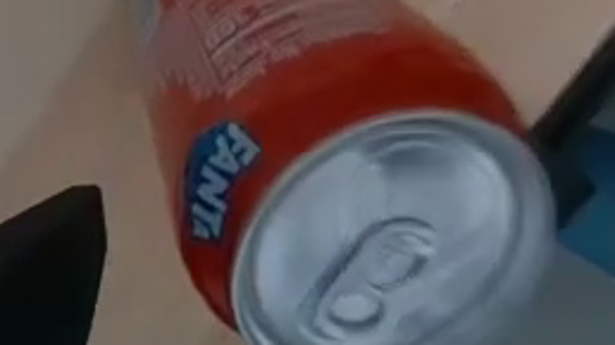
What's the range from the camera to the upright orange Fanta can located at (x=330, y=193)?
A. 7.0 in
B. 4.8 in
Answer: B.
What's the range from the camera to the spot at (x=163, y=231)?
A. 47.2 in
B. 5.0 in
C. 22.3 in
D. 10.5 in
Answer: D.
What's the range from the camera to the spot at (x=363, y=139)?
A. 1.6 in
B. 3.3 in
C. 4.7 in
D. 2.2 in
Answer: C.
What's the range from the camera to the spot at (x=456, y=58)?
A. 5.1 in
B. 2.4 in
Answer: A.
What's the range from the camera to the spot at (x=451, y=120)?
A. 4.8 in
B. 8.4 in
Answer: A.
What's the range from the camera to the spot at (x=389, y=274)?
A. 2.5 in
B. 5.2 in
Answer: B.
